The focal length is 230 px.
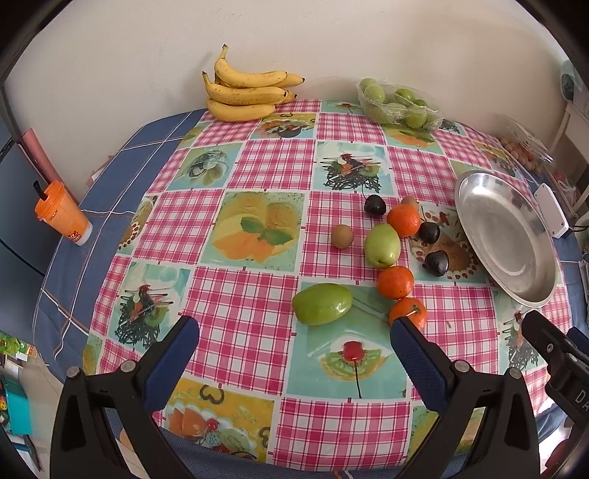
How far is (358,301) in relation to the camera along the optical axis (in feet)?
0.72

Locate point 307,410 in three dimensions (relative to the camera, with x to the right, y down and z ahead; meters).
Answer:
(0.013, 0.142, 0.169)

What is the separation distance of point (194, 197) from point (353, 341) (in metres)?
0.29

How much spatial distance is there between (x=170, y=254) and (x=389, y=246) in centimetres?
26.3

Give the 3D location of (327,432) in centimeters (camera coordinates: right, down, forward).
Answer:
(3.1, 16.1, 15.6)

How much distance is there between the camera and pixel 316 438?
15.4 cm

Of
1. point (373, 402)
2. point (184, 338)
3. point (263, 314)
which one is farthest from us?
point (263, 314)

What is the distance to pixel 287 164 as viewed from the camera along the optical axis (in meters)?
0.33

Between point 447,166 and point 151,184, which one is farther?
point 151,184

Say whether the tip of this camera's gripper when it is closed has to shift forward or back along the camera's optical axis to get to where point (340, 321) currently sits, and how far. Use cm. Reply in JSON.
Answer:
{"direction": "forward", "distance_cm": 8.1}

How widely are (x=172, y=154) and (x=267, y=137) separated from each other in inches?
8.22

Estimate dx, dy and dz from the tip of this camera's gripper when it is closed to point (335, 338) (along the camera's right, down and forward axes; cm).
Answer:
(4.0, 4.6, 7.3)

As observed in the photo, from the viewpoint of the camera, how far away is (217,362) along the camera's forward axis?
0.651ft

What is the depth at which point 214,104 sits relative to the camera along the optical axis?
0.41m

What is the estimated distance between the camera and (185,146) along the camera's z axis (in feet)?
1.31

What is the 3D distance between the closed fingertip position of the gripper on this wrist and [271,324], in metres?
0.10

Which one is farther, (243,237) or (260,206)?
(260,206)

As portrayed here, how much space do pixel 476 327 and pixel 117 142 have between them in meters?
1.08

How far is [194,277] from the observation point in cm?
24.9

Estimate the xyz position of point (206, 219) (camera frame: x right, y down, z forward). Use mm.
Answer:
(-120, -46, 293)

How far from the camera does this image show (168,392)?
0.219 feet

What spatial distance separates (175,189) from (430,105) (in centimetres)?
56.6

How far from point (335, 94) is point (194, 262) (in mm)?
484

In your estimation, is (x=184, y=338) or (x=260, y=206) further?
(x=260, y=206)

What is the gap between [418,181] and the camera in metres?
0.30

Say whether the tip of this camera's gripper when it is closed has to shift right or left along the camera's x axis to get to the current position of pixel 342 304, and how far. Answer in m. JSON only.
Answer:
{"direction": "right", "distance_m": 0.044}

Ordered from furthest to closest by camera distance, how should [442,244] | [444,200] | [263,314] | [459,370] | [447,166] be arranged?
1. [447,166]
2. [444,200]
3. [442,244]
4. [263,314]
5. [459,370]
